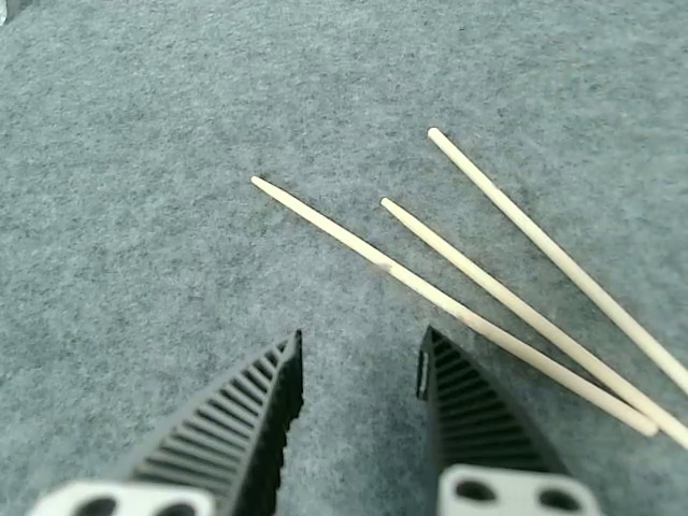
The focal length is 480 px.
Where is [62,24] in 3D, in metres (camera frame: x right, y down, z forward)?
(-0.196, -0.165, 0.341)

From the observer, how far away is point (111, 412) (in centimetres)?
19.3

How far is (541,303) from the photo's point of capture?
0.194m

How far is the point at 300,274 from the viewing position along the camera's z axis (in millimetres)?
214

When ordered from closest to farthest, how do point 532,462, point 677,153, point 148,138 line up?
point 532,462 → point 677,153 → point 148,138

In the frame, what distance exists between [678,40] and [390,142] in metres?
0.165

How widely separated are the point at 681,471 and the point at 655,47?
212 millimetres

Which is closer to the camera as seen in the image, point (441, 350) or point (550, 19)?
point (441, 350)

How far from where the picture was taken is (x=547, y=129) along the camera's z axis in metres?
0.237

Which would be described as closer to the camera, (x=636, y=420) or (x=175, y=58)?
(x=636, y=420)

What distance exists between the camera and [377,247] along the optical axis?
21.6 cm

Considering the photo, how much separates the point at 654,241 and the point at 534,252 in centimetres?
4.8

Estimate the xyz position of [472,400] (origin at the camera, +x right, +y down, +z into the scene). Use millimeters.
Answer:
(26, 28, 97)

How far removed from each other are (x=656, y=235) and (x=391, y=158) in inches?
4.70

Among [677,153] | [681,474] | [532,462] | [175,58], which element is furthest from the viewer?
[175,58]

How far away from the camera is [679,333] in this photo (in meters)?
0.181

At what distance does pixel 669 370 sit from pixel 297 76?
22.9 centimetres

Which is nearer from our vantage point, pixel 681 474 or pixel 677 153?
pixel 681 474

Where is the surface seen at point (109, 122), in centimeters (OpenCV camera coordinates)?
(-13.5, -7.9, 28.2)

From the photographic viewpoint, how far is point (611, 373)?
6.85 inches

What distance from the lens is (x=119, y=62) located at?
30.9cm

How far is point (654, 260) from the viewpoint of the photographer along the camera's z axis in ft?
0.646

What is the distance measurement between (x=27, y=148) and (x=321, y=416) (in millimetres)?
233
